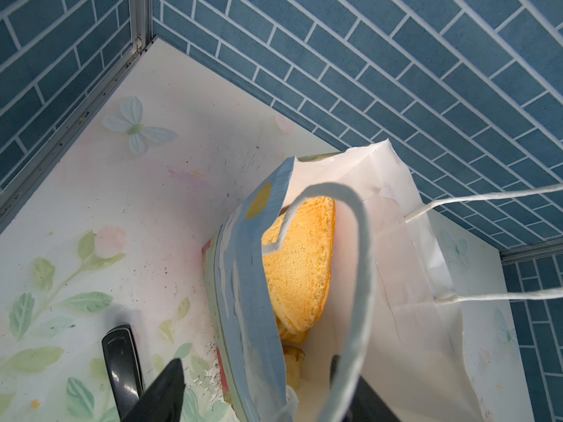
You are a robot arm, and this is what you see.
Distance between pixel (172,371) and pixel (147,46) please
Answer in cm. No need to be exact. Number only.
=> 61
How far is pixel (147,46) from where the picture was taken (cm)? No need to be exact. Number only.
=> 49
For this image, determine the depth of pixel (460,254). Answer in cm. No need to be exact. Number only.
=> 73
Estimate the camera's range to pixel (74,109). Answer in cm. No need to be exact. Number only.
=> 38
what is distance of pixel (310,87) to the camera
Answer in cm. No need to be exact. Number only.
=> 56
Which is closer: pixel (511,215), pixel (513,45)?
=> pixel (513,45)
Depth of pixel (172,371) from the viewer (cm)? No need to be exact. Number only.
=> 8
How far off is pixel (511,215) from pixel (310,87) (cm)? No need to be exact. Number only.
=> 67
